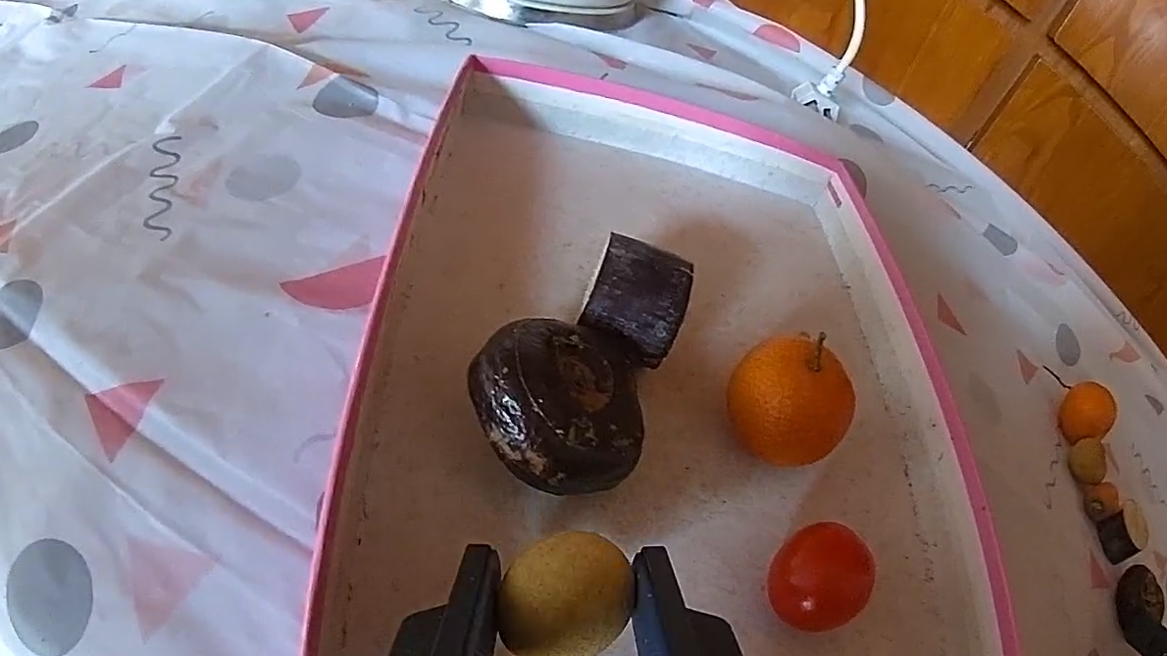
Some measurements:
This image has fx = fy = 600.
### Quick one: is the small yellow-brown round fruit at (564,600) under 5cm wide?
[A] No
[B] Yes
B

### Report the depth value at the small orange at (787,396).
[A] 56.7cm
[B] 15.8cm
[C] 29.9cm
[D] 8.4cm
B

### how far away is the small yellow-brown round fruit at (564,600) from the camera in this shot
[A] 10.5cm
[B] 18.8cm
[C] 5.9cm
A

